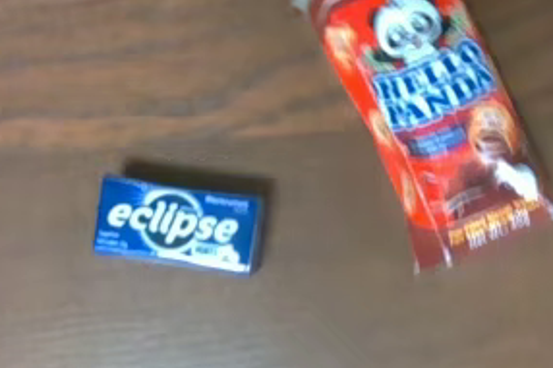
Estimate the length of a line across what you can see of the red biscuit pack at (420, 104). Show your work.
Actual span: about 6.2 cm
Edge pixels: (370, 127), (495, 71)
Apparent span = sqrt((495 - 370)^2 + (127 - 71)^2) = 137 px
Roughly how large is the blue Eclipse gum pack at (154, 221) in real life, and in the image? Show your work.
Actual span: about 7.7 cm
Edge pixels: (97, 214), (257, 236)
Apparent span = sqrt((257 - 97)^2 + (236 - 214)^2) = 162 px
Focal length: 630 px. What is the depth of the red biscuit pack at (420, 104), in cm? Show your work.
Depth = focal length * actual span / apparent span = 630 * 6.2 / 137 = 28.5 cm
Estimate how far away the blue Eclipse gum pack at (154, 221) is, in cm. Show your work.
Depth = focal length * actual span / apparent span = 630 * 7.7 / 162 = 29.9 cm
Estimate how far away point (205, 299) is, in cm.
32.2
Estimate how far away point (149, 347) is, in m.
0.32
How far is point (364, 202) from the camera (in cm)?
32.5
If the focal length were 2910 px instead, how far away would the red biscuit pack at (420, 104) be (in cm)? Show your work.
Depth = focal length * actual span / apparent span = 2910 * 6.2 / 137 = 131.7 cm
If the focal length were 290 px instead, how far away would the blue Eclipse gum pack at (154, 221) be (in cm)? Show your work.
Depth = focal length * actual span / apparent span = 290 * 7.7 / 162 = 13.8 cm
